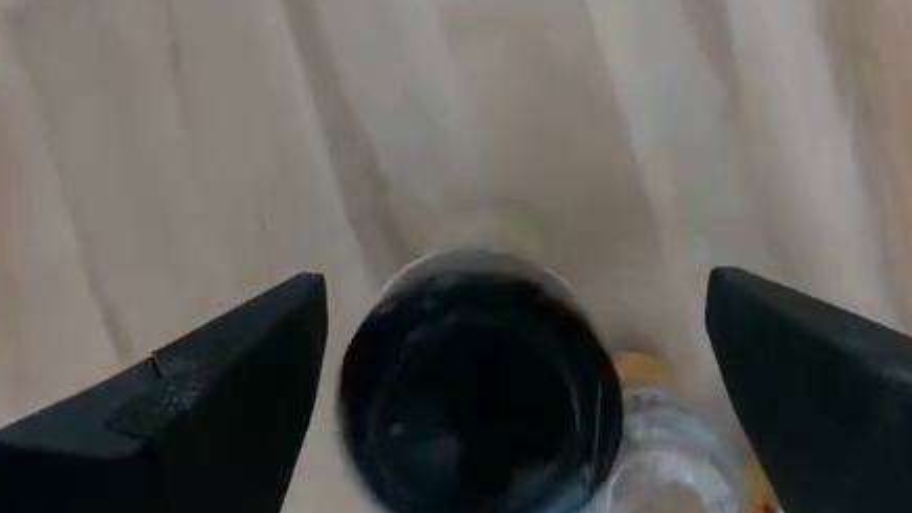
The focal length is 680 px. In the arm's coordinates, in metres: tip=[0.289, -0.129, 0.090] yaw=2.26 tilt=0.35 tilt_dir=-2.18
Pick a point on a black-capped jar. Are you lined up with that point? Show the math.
Black-capped jar: pixel (482, 398)
Spot straight below the gripper: (511, 295)
Offset right in the picture ≈ -0.004 m
Offset up in the picture ≈ -0.013 m
Picture right, in the arm's axes = (cos(yaw), sin(yaw)) = (cos(2.26), sin(2.26)) = (-0.636, 0.772)
Picture up, in the arm's axes = (-sin(yaw), cos(yaw)) = (-0.772, -0.636)
Move = offset right · picture right + offset up · picture up = -0.004 · (-0.636, 0.772) + (-0.013) · (-0.772, -0.636) = (0.013, 0.005) m
Target = tip + move = (0.289, -0.129) + (0.013, 0.005) = (0.302, -0.124) m
Length of the move = √(0.013² + 0.005²) = 0.014 m
Lined up (within 0.02 m)? 0.014 < 0.02, so yes
